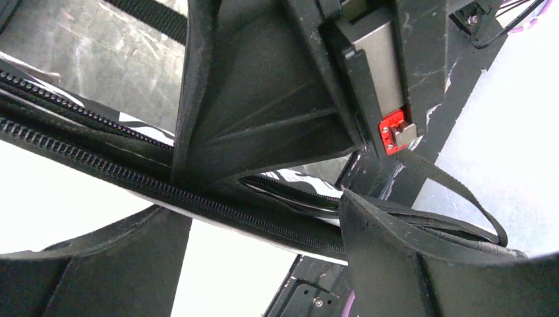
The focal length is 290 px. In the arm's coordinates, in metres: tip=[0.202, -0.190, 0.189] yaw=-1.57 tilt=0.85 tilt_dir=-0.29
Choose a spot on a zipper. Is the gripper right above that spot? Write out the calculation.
Zipper: at (14, 130)
Where the gripper would land: (267, 193)
Gap right in the picture ≈ -0.090 m
Gap up in the picture ≈ 0.031 m
Picture right, in the arm's axes = (cos(yaw), sin(yaw)) = (cos(-1.57), sin(-1.57)) = (0.001, -1.000)
Picture up, in the arm's axes = (-sin(yaw), cos(yaw)) = (1.000, 0.001)
Move = gap right × picture right + gap up × picture up = -0.090 × (0.001, -1.000) + 0.031 × (1.000, 0.001) = (0.031, 0.090) m
Target = tip + move = (0.202, -0.190) + (0.031, 0.090) = (0.233, -0.100) m
Length of the move = √(0.031² + 0.090²) = 0.095 m
Lined up (within 0.02 m)? 0.095 ≥ 0.02, so no
